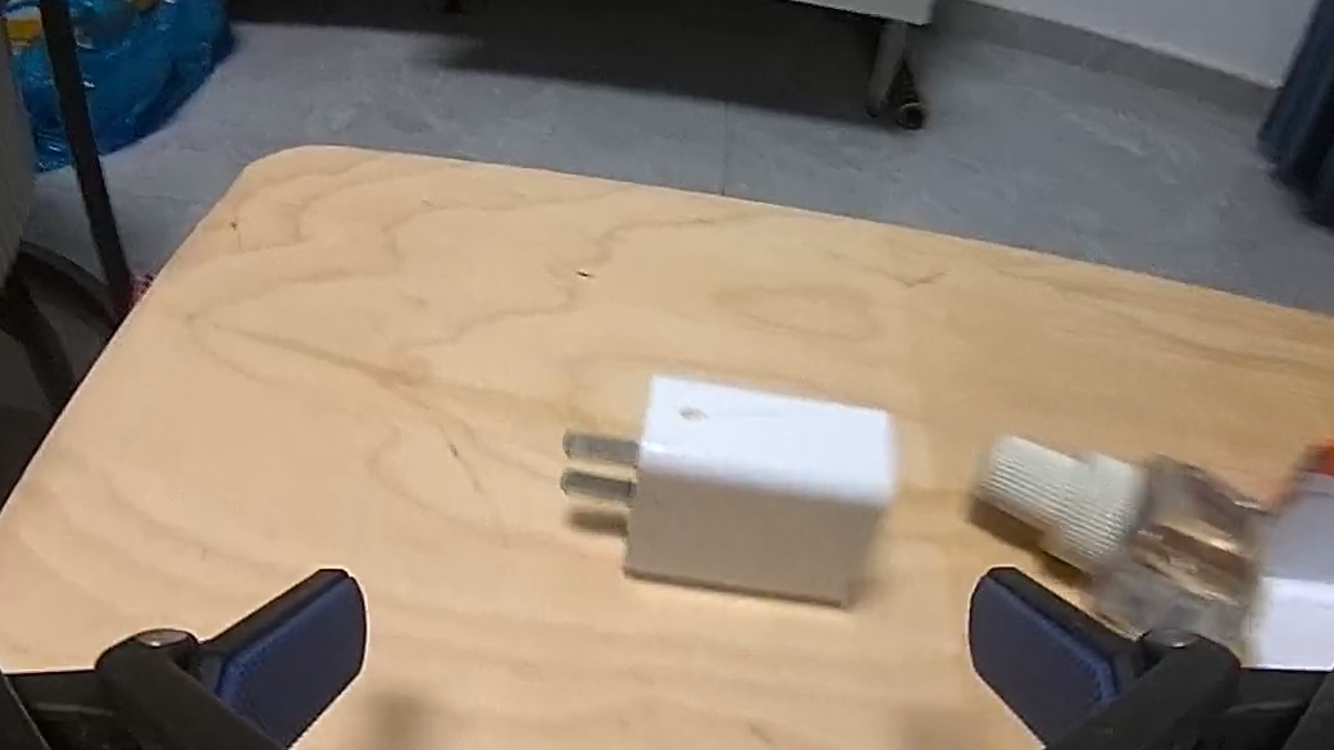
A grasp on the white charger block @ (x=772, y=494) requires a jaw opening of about 4.2 cm.
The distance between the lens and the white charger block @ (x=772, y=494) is 15.8 cm.
